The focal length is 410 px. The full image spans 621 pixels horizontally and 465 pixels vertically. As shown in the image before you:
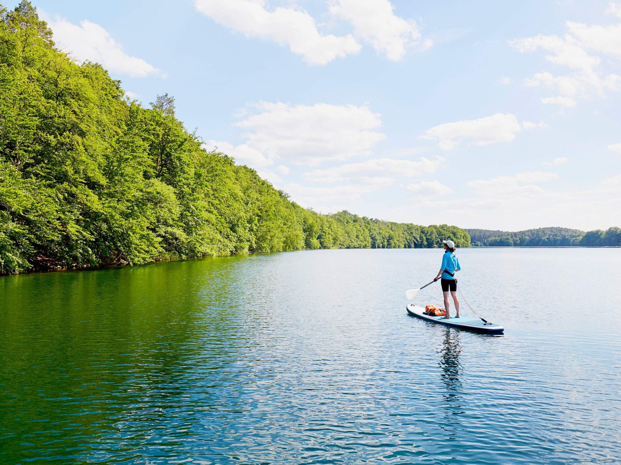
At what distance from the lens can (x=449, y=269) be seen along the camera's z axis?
54.6 ft

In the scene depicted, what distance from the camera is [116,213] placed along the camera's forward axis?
1575 inches

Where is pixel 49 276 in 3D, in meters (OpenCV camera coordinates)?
(-20.97, 3.55, 32.53)

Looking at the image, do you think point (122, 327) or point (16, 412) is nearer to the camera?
point (16, 412)

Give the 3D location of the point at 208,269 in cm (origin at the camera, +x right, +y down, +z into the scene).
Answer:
(-1112, 404, 4457)

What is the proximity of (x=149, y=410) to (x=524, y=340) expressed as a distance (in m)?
12.6

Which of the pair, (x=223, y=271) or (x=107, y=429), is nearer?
(x=107, y=429)

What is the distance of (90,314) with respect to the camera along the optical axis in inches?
690

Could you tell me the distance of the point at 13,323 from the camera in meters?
15.4

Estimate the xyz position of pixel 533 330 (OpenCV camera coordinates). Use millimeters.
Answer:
(8855, 3896, 16507)

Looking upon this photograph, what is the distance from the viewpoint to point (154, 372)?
10438mm

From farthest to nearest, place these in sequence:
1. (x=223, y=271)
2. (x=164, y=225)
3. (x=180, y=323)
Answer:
(x=164, y=225) > (x=223, y=271) > (x=180, y=323)

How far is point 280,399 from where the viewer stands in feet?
28.6

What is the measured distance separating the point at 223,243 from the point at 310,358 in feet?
217

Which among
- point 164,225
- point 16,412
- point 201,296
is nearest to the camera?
point 16,412

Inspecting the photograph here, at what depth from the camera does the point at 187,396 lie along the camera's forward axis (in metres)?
8.85

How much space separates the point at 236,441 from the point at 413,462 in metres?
2.83

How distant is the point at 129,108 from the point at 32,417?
2448 inches

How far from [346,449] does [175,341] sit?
8754 mm

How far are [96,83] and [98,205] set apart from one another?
2457cm

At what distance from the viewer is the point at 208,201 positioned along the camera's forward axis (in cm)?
7203

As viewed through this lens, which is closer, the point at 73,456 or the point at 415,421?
the point at 73,456

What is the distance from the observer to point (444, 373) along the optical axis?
10.7 m
